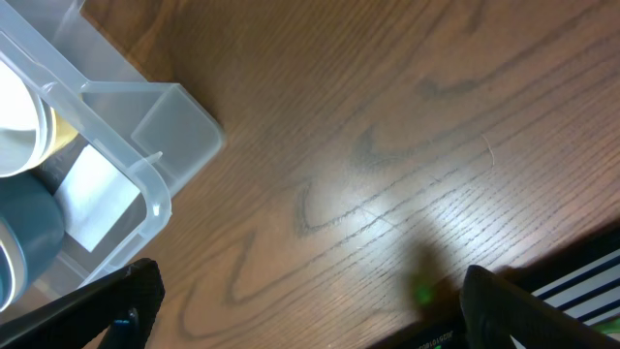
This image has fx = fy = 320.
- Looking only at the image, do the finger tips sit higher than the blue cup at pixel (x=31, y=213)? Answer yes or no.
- No.
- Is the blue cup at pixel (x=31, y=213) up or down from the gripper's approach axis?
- The gripper should go down.
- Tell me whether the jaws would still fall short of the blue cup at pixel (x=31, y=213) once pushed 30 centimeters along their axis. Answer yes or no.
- no
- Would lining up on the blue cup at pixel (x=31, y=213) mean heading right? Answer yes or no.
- no
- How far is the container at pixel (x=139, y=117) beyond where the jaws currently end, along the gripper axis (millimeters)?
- About 218 millimeters, forward only.
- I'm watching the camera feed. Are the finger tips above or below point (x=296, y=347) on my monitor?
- In the image, the finger tips are above point (x=296, y=347).
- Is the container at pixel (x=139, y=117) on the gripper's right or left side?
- Left!
